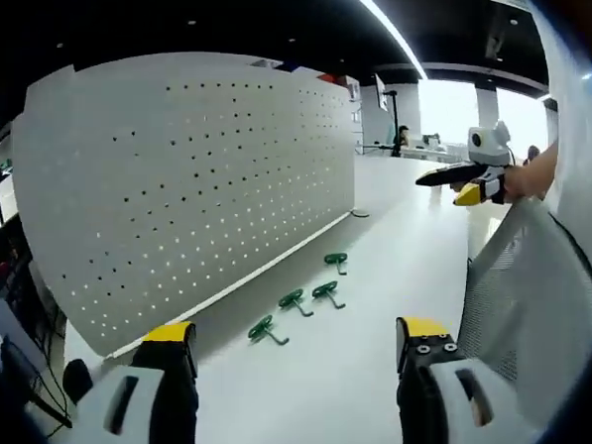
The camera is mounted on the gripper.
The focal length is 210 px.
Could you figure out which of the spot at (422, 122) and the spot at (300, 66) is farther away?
the spot at (422, 122)
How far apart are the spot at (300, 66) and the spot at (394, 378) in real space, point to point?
around 4.622 meters
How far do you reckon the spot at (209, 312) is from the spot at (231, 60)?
around 3.493 meters
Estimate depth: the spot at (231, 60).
around 2.420 meters
